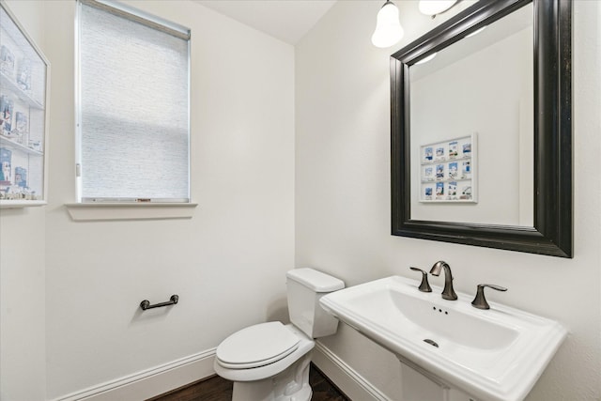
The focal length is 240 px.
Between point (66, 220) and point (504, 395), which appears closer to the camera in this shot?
point (504, 395)

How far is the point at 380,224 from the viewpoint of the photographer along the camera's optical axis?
1.30m

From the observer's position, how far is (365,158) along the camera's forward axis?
1390mm

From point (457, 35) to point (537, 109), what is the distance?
1.44ft

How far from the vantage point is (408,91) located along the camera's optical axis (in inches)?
45.2

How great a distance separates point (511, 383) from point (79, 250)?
181cm

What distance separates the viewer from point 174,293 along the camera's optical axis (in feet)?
5.06

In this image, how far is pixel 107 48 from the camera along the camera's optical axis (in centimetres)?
140

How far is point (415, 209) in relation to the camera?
3.71 ft

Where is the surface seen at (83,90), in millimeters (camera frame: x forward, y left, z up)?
(1324, 1189, 601)

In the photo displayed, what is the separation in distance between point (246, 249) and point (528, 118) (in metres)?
1.66

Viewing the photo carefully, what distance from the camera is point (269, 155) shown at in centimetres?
193

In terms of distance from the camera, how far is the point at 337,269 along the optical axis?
1.58m

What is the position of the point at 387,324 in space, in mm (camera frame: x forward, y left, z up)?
(765, -275, -392)

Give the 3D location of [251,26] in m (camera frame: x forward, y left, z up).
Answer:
(1.83, 0.37, 1.31)

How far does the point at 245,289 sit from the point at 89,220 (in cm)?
105

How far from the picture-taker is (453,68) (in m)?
1.01

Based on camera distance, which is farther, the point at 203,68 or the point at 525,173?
the point at 203,68

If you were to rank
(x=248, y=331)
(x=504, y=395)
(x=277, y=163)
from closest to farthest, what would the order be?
(x=504, y=395) < (x=248, y=331) < (x=277, y=163)

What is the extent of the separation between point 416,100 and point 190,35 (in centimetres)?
151

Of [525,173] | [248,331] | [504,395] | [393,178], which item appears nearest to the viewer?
[504,395]

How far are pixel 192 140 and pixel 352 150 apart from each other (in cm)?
104

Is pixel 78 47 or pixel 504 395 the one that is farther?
pixel 78 47
